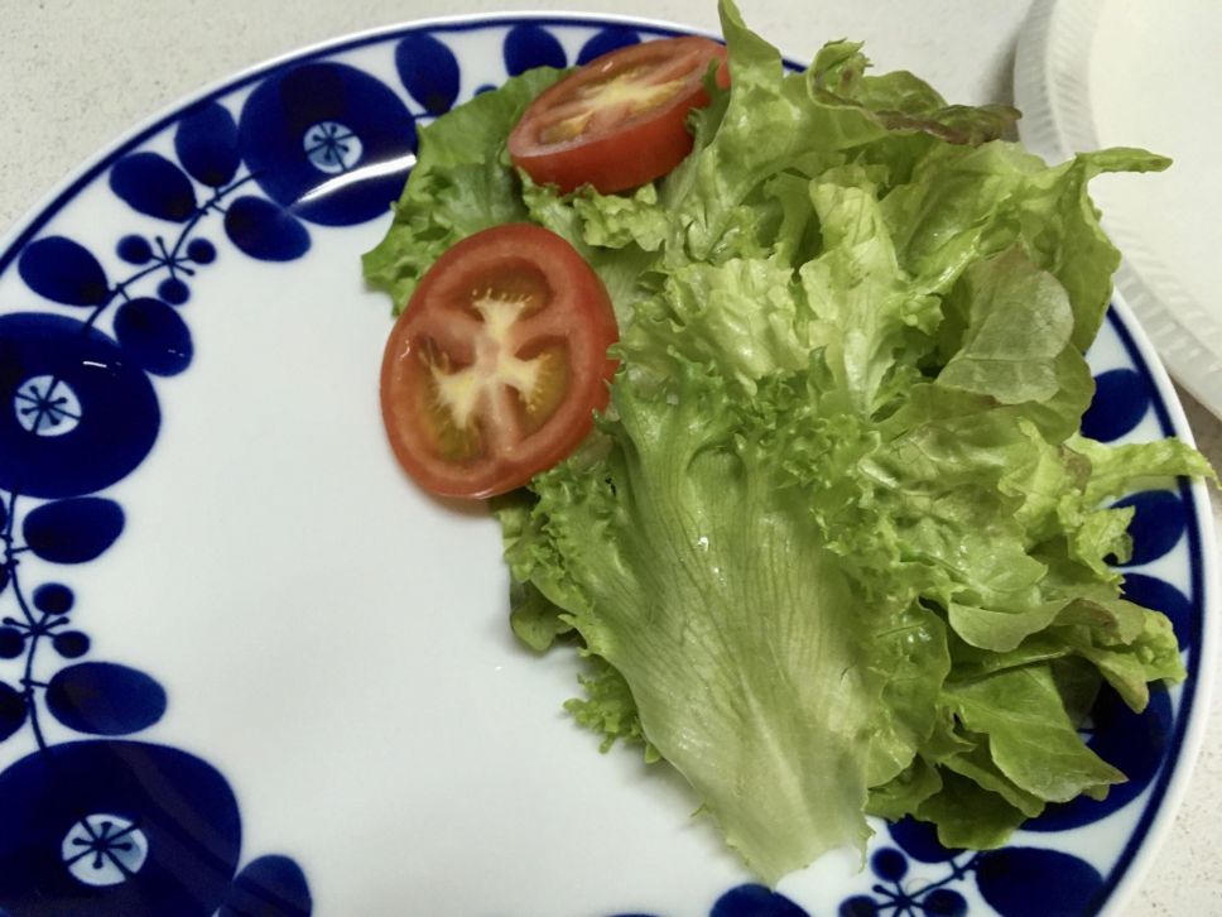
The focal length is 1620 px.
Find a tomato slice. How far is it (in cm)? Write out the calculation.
Pixel: (498, 363)
Endpoints: (434, 491), (558, 236)
Size in the image = √((558 − 434)² + (491 − 236)²) = 284 px
True size ≈ 6.1 cm
Depth = focal length × true size ÷ size in the image = 1620 × 6.1 ÷ 284 = 34.8 cm
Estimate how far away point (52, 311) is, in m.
0.355
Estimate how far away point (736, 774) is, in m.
0.304
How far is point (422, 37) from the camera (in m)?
0.393
